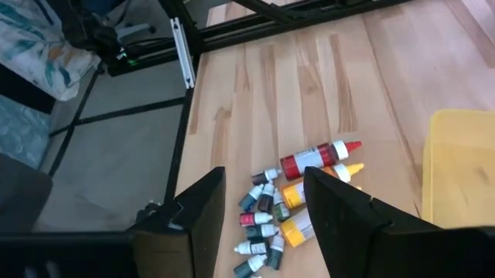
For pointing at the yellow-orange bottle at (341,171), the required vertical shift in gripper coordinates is down.
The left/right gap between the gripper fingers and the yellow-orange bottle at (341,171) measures 5 inches right.
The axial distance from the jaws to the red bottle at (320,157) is 9 inches.
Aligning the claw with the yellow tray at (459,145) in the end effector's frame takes 11 inches right and 3 inches down.
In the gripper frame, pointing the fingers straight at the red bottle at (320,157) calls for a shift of 4 inches right and 4 inches down.
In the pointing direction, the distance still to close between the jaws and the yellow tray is 8 inches.
